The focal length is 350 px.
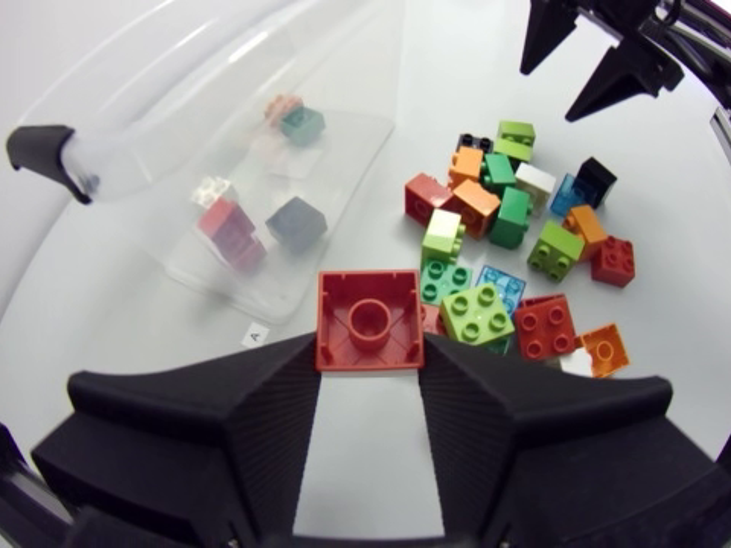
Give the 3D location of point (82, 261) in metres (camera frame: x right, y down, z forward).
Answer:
(-0.306, -0.007, 0.282)

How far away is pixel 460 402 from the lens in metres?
0.07

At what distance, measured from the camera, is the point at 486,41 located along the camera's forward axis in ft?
1.35

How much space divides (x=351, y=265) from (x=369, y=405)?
10.0cm

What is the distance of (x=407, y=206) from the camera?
0.26m

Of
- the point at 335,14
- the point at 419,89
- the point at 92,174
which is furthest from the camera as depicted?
the point at 419,89

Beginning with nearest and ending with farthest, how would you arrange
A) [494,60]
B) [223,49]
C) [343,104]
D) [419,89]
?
1. [343,104]
2. [223,49]
3. [419,89]
4. [494,60]

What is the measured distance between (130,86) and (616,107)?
0.52 metres

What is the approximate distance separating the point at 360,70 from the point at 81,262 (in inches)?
13.35

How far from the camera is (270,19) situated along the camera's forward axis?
0.27 meters

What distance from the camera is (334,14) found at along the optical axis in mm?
113

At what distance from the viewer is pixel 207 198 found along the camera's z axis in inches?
4.38

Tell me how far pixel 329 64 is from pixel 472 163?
140 mm

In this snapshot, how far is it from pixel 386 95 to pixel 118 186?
241 millimetres

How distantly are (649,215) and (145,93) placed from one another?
44.6cm

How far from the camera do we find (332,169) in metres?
0.21

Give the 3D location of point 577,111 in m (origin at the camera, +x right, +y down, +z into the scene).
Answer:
(0.164, -0.122, 0.207)

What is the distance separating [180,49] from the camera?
20.7 cm

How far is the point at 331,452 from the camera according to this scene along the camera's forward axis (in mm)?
187

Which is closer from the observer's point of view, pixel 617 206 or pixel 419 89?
pixel 617 206

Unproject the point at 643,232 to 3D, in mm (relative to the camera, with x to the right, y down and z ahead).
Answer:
(248, -32, 234)

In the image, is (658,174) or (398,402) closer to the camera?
(398,402)

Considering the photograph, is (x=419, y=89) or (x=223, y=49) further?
(x=419, y=89)
